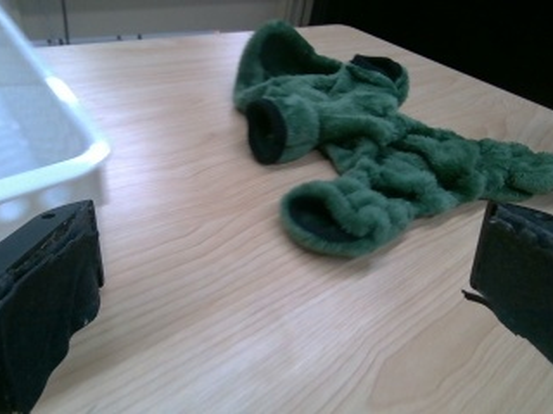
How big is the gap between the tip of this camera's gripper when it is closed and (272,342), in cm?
8.4

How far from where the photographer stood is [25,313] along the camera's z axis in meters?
0.057

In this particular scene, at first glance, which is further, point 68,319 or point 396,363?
point 396,363

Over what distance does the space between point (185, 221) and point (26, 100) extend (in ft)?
0.387

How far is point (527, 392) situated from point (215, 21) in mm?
1795

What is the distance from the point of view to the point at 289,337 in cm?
18.0

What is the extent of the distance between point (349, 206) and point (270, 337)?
9.1 centimetres

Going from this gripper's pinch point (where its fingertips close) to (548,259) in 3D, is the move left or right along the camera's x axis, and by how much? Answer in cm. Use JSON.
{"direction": "right", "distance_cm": 4.9}

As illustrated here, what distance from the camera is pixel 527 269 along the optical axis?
0.251 feet

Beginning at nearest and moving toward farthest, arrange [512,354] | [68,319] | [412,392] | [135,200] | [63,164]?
[68,319], [63,164], [412,392], [512,354], [135,200]

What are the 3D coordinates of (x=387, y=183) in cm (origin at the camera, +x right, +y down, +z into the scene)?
(7.8, -1.7, 27.3)

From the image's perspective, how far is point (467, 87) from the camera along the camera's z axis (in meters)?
0.522

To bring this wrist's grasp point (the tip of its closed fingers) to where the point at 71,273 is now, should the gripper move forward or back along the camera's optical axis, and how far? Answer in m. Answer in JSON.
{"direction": "back", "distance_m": 0.043}

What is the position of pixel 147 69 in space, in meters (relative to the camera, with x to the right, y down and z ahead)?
(-0.141, -0.150, 0.400)

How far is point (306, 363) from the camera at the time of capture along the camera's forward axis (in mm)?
171

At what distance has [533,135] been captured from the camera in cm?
42.6

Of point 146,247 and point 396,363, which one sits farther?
point 146,247

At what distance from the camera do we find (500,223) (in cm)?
8.3

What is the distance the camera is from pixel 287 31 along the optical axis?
0.356 metres

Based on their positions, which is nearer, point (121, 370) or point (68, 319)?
point (68, 319)

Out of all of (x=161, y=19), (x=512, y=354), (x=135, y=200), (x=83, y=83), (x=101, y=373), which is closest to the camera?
(x=101, y=373)

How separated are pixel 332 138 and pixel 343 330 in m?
0.165

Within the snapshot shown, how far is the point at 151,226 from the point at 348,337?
126 mm

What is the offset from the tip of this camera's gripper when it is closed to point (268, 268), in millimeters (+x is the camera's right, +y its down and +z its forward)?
(-5, 27, 97)

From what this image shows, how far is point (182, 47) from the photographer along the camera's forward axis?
0.472 meters

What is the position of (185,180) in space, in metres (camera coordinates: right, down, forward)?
(-0.064, -0.019, 0.259)

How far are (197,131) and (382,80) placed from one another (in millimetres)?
174
